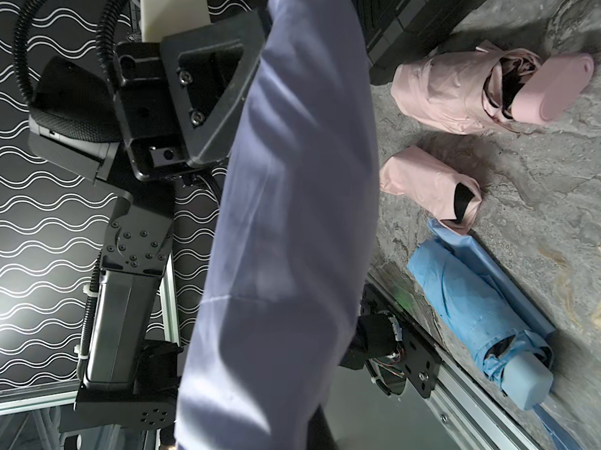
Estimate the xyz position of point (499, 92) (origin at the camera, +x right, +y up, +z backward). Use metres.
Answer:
(0.170, 0.105, -0.283)

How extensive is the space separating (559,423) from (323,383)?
0.312 meters

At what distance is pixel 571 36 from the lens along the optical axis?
273 mm

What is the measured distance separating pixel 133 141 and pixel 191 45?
2.51 inches

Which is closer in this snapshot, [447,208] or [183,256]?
[447,208]

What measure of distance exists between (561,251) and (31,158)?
2.524ft

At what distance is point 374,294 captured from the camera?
58.1 centimetres

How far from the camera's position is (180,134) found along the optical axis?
205mm

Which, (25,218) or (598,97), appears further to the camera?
(25,218)

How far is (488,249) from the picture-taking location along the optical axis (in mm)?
358

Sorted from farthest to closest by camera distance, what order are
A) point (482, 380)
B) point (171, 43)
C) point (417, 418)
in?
1. point (417, 418)
2. point (482, 380)
3. point (171, 43)

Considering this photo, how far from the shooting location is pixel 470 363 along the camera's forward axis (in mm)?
390

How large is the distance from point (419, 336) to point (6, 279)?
0.758m

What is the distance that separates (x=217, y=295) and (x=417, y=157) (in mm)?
377

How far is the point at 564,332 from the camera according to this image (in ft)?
0.942

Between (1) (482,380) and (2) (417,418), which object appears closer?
(1) (482,380)

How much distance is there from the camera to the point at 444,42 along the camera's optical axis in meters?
0.403

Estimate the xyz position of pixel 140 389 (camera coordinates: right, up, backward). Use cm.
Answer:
(-20.1, -19.3, -39.2)

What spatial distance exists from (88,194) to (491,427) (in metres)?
0.718

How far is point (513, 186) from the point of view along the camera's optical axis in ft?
1.076

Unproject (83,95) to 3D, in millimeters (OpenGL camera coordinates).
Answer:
(-167, 92, -242)

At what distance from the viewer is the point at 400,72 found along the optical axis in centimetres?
39.5

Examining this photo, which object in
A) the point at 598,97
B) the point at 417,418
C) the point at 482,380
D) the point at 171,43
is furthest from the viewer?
the point at 417,418
